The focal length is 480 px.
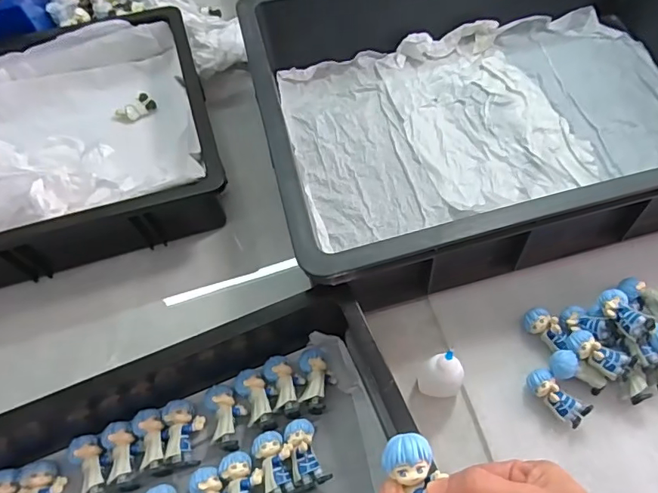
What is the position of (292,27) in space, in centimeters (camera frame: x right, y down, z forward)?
(-4.1, -27.8, 64.9)

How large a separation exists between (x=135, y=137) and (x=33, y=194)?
0.622ft

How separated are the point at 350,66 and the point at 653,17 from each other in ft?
1.438

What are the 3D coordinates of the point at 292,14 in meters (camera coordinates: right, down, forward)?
(-0.040, -0.288, 0.637)

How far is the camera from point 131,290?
1.875 feet

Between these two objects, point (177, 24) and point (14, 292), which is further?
point (177, 24)

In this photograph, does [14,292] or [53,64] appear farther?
[53,64]

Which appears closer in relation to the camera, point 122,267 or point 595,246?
point 595,246

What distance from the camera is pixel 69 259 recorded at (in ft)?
1.894

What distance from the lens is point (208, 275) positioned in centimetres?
58.4

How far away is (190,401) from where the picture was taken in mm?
482

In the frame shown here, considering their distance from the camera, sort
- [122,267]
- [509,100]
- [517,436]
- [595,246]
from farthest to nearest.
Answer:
1. [509,100]
2. [122,267]
3. [595,246]
4. [517,436]

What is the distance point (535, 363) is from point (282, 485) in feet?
0.918

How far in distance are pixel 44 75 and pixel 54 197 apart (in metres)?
0.226

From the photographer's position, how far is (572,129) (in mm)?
624

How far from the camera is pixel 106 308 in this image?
1.840ft

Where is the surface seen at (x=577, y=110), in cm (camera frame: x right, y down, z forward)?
(34.3, -18.5, 63.9)

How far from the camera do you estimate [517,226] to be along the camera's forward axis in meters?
0.443

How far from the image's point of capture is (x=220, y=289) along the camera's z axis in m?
0.575

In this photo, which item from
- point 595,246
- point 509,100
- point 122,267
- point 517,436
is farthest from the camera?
point 509,100

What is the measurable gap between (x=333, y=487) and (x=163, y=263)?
318 mm

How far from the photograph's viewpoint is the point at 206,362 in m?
0.498

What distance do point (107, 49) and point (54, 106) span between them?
4.16 inches
